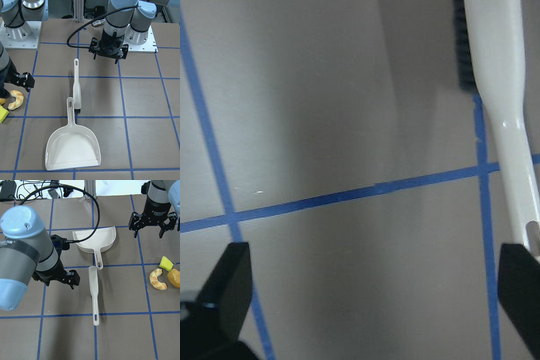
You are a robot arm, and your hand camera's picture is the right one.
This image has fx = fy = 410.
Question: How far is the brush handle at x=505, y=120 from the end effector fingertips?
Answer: Looks like 0.199 m.

